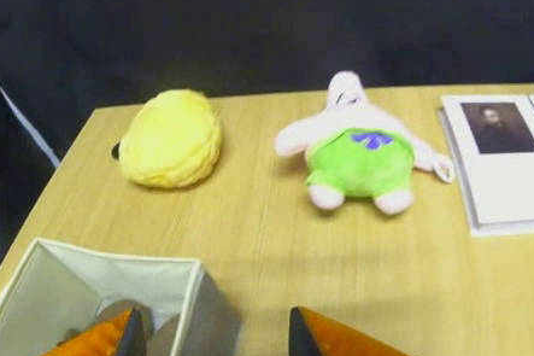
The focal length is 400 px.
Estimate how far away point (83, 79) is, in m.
0.94
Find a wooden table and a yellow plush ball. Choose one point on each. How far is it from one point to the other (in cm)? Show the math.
Wooden table: pixel (515, 305), depth ≈ 32.4 cm
Yellow plush ball: pixel (171, 140), depth ≈ 56.1 cm
Gap across the image ≈ 46.6 cm
Depth gap = 56.1 - 32.4 = 23.7 cm
Distance = √(gap across the image² + depth gap²) = √(46.6² + 23.7²) = 52.3 cm
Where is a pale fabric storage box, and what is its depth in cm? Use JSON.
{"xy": [168, 279], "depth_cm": 34.5}
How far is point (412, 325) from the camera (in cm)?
35.8
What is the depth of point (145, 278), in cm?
35.6
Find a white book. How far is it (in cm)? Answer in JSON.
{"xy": [511, 162], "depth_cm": 44.1}
